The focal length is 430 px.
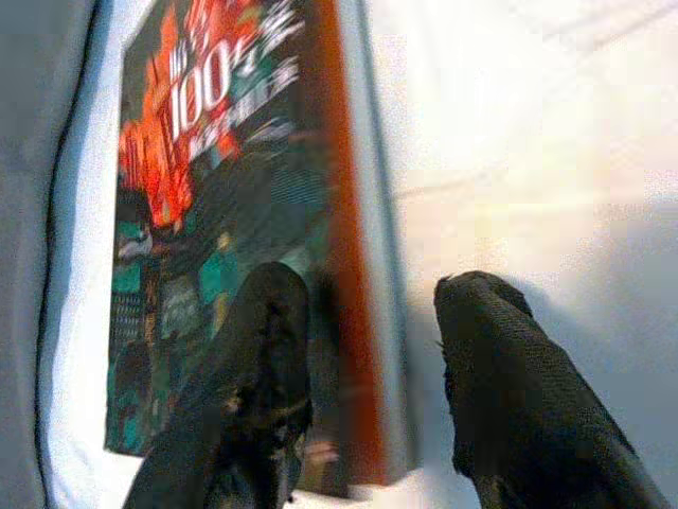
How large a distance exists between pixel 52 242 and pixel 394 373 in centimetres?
30.4

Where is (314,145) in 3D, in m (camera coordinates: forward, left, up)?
(0.121, 0.006, 0.030)

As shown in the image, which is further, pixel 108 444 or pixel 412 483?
pixel 108 444

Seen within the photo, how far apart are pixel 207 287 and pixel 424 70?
0.342 feet

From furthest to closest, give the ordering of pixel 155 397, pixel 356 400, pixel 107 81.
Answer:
pixel 107 81 > pixel 155 397 > pixel 356 400

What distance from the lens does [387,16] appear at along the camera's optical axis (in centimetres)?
13.3

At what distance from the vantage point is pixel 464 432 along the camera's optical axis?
0.262 ft

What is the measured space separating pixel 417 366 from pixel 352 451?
0.087 ft

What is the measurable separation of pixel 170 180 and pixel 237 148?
55mm

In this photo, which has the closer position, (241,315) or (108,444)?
(241,315)

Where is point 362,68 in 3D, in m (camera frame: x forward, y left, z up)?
(0.132, -0.008, 0.056)

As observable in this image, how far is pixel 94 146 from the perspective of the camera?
0.882 ft

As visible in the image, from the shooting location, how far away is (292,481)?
0.08m

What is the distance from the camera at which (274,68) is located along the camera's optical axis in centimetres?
13.7

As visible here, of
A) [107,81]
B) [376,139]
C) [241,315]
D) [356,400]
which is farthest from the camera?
[107,81]

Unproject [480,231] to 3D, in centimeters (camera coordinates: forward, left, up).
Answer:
(10.7, -3.6, 0.5)

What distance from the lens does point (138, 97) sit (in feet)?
0.72

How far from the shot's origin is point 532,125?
103mm

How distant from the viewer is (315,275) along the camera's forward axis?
117 mm

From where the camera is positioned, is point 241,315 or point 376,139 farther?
point 376,139

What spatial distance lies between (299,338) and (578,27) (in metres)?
0.10

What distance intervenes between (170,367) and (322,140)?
0.11 m

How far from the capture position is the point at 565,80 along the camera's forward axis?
0.325 feet
